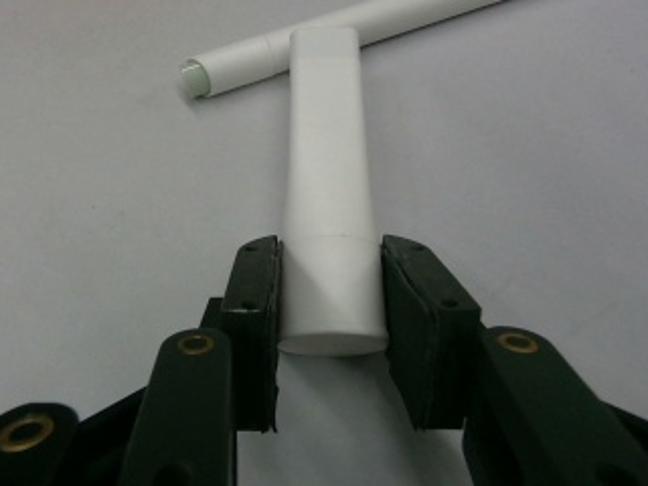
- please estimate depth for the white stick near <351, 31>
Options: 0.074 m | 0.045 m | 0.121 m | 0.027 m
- 0.121 m
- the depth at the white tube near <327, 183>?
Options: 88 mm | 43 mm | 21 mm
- 88 mm
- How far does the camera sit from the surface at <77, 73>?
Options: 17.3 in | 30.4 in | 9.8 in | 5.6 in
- 5.6 in
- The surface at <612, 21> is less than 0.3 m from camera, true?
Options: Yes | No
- Yes
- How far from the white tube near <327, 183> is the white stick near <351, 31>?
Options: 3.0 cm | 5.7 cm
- 5.7 cm
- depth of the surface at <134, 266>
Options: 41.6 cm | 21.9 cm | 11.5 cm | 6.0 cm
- 11.5 cm
